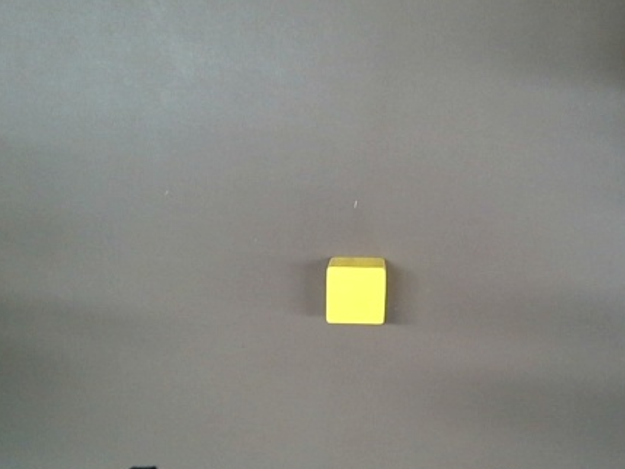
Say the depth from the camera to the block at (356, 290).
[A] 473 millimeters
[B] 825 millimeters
A
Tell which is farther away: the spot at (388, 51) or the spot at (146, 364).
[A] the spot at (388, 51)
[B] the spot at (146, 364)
B
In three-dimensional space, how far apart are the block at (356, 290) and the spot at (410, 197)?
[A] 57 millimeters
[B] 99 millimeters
B
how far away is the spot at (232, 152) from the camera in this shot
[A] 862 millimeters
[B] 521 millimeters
B
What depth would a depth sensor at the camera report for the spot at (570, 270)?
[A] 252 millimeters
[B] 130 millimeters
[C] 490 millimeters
C
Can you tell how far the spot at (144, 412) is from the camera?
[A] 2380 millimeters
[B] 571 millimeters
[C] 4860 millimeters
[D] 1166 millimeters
B
